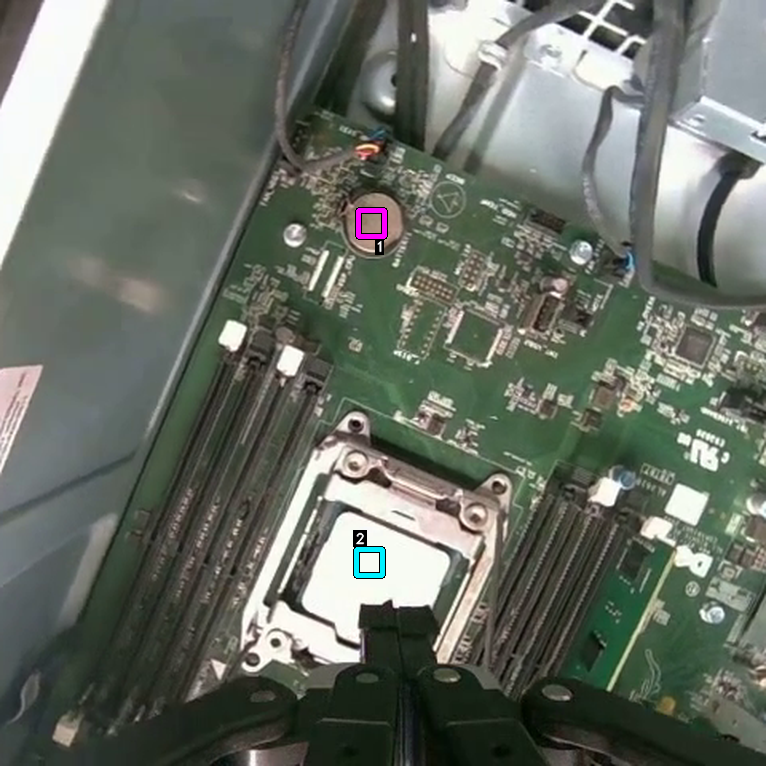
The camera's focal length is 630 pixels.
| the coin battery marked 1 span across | 0.8in |
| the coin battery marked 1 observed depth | 8.6in |
